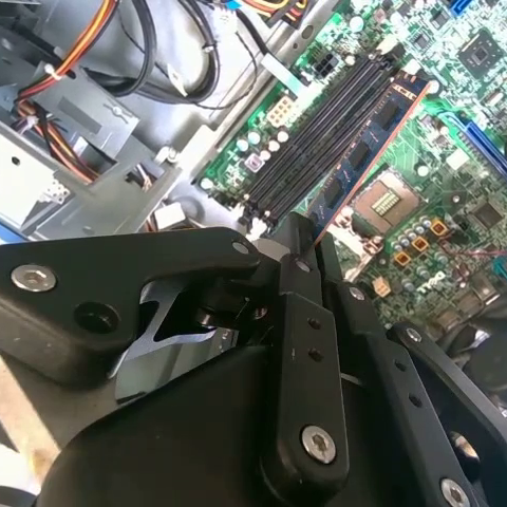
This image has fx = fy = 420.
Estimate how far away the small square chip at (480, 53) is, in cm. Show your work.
True size ≈ 2.3 cm
Opposite edges: (469, 42), (493, 66)
Apparent size = √((493 − 469)² + (66 − 42)²) = 34 px
Depth = focal length × true size ÷ apparent size = 420 × 2.3 ÷ 34 = 28.4 cm
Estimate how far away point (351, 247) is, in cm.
33.0
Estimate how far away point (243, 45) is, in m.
0.279
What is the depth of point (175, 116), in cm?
30.4
